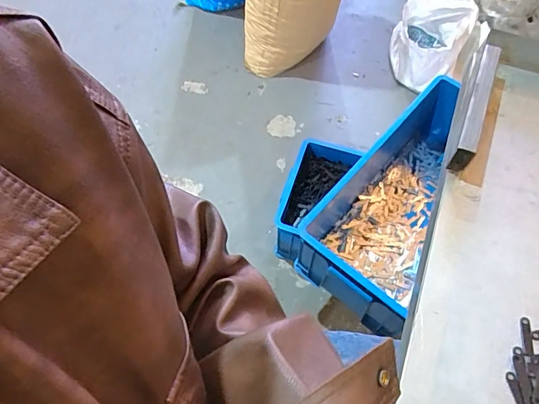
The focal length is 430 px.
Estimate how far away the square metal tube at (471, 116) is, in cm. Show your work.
Edges: (496, 46), (458, 171)
Physical size ≈ 14.8 cm
Size in pixels = sqrt((496 - 458)^2 + (171 - 46)^2) = 131 px
Distance from the camera = focal length * physical size / size in pixels = 430 * 14.8 / 131 = 48.6 cm
